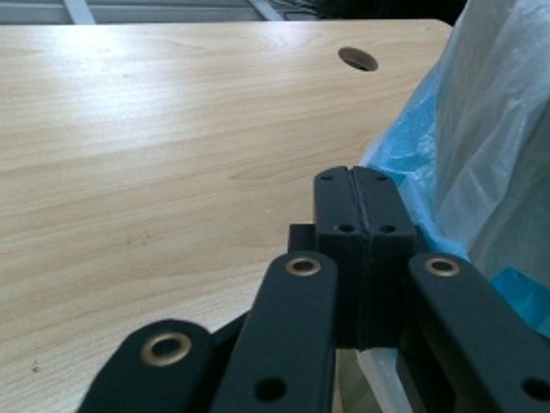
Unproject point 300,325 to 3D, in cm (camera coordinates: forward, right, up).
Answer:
(6.3, 0.4, -1.8)

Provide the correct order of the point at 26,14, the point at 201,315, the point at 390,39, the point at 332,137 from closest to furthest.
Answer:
the point at 201,315 → the point at 332,137 → the point at 390,39 → the point at 26,14

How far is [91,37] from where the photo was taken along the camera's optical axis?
1.262 feet

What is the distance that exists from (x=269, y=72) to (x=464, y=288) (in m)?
0.378

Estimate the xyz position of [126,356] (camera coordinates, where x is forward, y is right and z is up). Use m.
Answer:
(0.063, -0.021, -0.022)

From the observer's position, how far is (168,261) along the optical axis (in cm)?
25.2

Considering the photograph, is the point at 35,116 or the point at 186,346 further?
the point at 35,116

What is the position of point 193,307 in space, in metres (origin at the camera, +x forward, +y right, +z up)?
(0.236, -0.044, -0.056)

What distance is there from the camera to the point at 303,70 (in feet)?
1.418

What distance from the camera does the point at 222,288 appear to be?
0.248 m

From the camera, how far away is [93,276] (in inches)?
9.34

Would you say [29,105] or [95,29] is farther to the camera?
[95,29]

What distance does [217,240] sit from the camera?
0.269 m

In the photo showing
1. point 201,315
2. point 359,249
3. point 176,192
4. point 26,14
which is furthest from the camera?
point 26,14

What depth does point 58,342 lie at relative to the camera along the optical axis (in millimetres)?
211

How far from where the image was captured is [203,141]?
0.327 metres

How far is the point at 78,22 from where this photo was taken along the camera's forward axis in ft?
4.735

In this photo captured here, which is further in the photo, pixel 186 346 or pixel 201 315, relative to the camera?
pixel 201 315

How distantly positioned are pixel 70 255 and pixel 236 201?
0.104 metres

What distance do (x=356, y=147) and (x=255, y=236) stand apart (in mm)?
140

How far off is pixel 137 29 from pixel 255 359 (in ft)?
1.366

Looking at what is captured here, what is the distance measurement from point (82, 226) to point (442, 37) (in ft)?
1.795

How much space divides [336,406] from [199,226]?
0.135 metres
